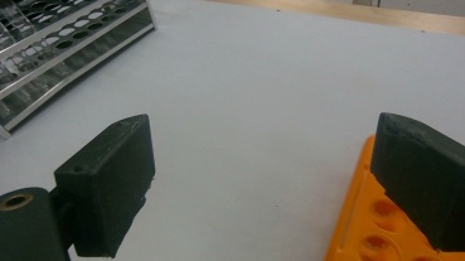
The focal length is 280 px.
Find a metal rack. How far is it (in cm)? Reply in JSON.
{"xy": [85, 33], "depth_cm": 33.1}
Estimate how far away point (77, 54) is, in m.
0.33
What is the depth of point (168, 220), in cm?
20.3
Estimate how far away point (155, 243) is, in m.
0.19
